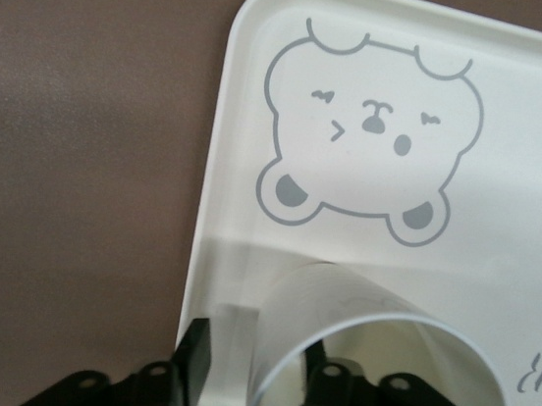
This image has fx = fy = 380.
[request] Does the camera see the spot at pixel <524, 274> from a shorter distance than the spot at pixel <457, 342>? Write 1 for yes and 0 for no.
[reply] 0
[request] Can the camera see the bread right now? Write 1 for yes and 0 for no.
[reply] 0
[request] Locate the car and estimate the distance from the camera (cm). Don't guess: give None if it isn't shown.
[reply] None
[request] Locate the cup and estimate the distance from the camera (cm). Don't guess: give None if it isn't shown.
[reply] <373, 304>, 12.5 cm
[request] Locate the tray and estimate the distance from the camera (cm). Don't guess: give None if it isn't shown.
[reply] <512, 167>, 18.1 cm
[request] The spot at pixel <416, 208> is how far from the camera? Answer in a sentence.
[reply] From where the picture was taken, the spot at pixel <416, 208> is about 18.0 cm away.
